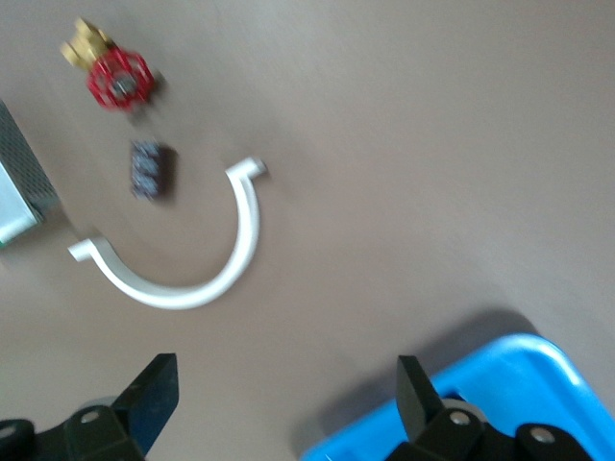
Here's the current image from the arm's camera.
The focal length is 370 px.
- the small dark component near column 149, row 170 offset left or right of the gripper: left by 126 mm
- the grey box near column 19, row 187 distance from fingertips: 312 mm
- forward reach from fingertips to the small dark component near column 149, row 170: 158 mm
- fingertip distance (the red valve wheel near column 116, row 79): 263 mm
- up-down alignment to the small dark component near column 149, row 170, tool frame: up by 103 mm
